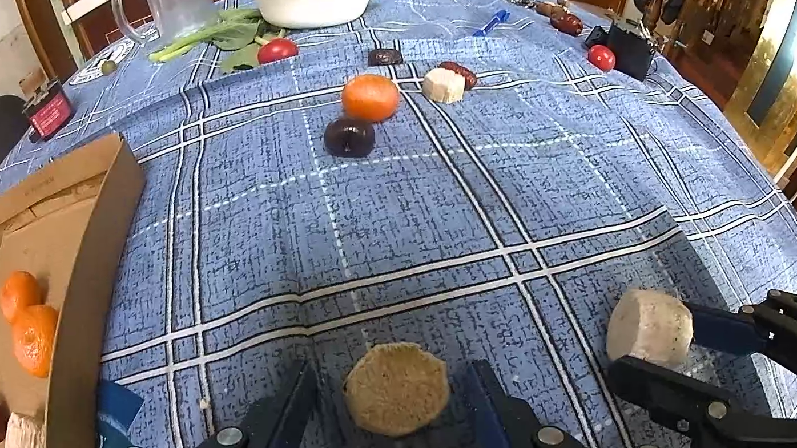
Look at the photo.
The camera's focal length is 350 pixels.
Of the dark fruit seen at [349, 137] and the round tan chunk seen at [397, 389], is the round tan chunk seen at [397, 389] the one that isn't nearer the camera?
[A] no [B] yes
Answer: A
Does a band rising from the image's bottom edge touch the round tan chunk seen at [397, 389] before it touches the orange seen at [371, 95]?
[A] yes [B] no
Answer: A
